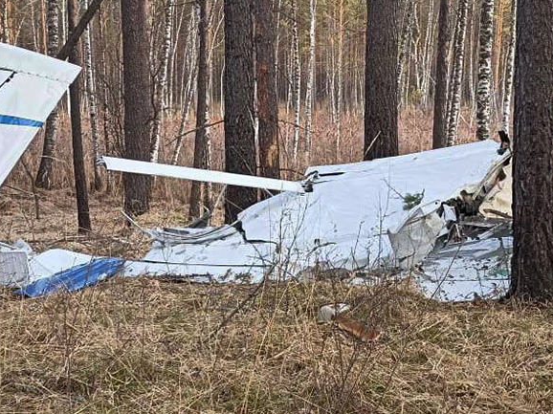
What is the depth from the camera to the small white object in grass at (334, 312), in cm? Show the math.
Edges: (316, 314), (349, 308)
Physical span across the view: about 22.3 cm
Span in pixels = sqrt((349 - 316)^2 + (314 - 308)^2) = 34 px
Focal length: about 570 px
Distance from the camera = focal length * physical span / span in pixels = 570 * 22.3 / 34 = 373.9 cm
